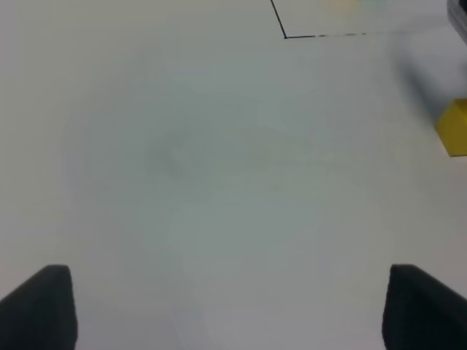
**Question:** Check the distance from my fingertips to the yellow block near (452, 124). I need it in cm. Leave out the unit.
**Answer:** 37.8

